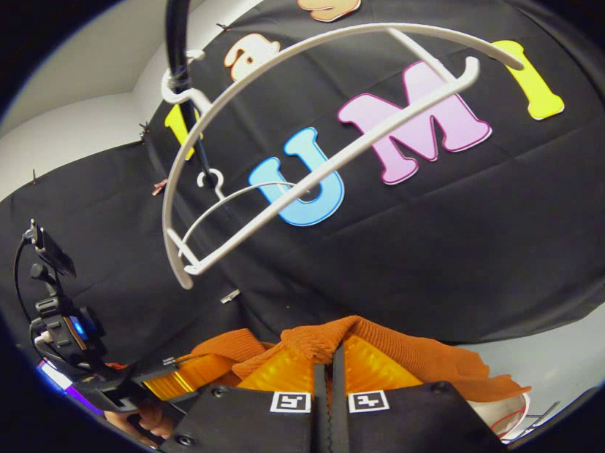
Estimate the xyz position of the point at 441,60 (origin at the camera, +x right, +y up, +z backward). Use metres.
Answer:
(0.354, 0.509, -0.385)

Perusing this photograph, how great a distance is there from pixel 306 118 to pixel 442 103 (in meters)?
0.40

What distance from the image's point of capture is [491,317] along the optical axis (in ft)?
1.93

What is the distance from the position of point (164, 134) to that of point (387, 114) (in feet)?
3.40

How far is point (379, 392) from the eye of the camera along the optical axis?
6.3 centimetres

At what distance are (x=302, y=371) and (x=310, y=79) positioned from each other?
0.76 m

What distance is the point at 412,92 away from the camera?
0.47 meters

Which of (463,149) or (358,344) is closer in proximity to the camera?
(358,344)

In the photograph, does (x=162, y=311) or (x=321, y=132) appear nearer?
(x=321, y=132)

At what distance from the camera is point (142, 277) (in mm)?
916

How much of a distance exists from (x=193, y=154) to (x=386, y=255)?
909 mm

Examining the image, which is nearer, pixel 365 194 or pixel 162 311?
pixel 365 194

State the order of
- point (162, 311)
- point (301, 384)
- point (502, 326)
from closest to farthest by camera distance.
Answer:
point (301, 384) < point (502, 326) < point (162, 311)

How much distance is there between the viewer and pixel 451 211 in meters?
0.54

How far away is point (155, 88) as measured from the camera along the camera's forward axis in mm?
930

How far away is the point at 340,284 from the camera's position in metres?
0.80

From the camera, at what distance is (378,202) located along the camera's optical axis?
0.63 meters

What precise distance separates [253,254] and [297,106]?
0.66 meters

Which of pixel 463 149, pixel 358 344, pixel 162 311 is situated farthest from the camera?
pixel 162 311

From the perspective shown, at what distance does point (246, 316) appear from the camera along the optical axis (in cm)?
114.2

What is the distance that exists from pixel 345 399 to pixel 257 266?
0.94 meters

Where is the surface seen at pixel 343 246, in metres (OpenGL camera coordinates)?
(0.131, -0.075, -0.734)

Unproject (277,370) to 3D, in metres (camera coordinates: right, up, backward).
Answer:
(-0.014, -0.079, -0.093)
